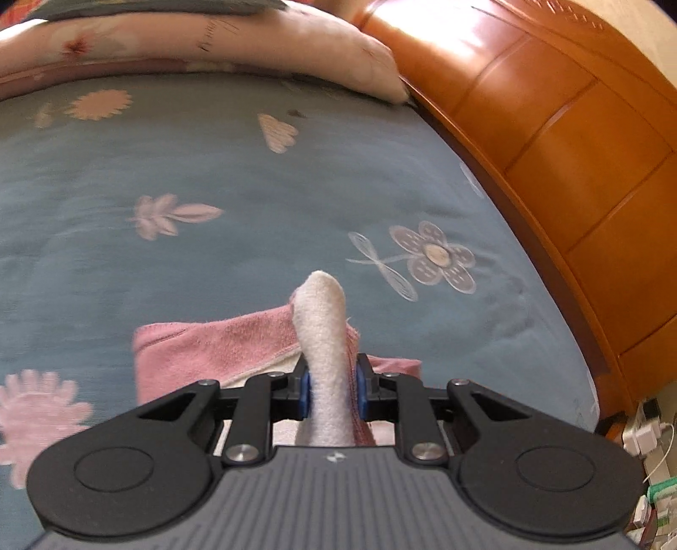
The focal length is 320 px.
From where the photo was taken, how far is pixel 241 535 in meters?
0.036

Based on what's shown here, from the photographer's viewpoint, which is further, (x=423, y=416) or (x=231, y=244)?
(x=231, y=244)

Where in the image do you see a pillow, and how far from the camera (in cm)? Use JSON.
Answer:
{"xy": [295, 55], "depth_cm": 63.5}

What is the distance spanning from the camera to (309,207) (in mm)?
447

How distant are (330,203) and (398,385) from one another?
0.401 metres

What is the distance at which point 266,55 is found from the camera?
0.609 m

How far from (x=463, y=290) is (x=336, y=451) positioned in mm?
451

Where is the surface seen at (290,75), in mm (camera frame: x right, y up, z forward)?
(-119, 534, 695)

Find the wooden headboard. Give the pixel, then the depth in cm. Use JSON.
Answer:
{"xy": [571, 126], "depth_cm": 49.7}

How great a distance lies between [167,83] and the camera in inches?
20.86

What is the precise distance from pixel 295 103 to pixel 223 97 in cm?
16.7

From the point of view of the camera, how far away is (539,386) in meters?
0.402

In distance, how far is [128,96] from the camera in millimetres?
458

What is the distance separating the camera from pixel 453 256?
0.507 metres

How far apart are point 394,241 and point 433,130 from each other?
1.824 ft

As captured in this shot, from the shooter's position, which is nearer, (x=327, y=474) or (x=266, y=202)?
(x=327, y=474)

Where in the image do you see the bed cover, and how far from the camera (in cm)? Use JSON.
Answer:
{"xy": [211, 169], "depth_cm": 42.2}

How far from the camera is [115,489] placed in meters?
0.038

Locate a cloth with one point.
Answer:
(323, 338)

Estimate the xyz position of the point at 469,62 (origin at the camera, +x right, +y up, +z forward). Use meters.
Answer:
(0.398, 0.636, 0.697)

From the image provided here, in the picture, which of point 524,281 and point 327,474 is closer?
point 327,474
